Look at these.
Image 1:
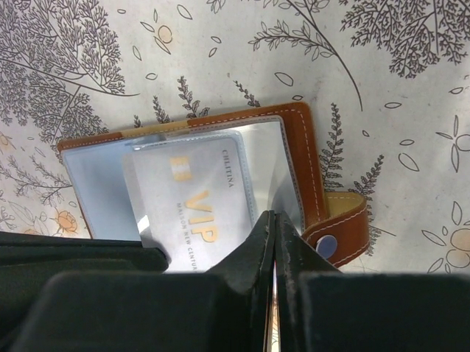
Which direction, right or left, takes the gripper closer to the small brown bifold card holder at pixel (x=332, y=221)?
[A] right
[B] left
[A]
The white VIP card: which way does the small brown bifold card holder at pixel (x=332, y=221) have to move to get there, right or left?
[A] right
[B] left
[B]
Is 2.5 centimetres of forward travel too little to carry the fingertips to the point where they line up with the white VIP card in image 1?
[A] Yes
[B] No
[B]
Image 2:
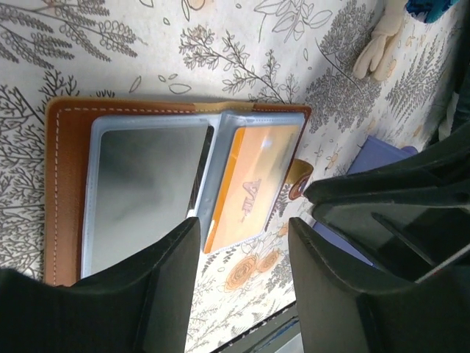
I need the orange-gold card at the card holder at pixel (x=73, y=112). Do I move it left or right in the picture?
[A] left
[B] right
[A]
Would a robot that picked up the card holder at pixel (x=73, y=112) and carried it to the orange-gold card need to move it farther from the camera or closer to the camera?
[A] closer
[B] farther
[B]
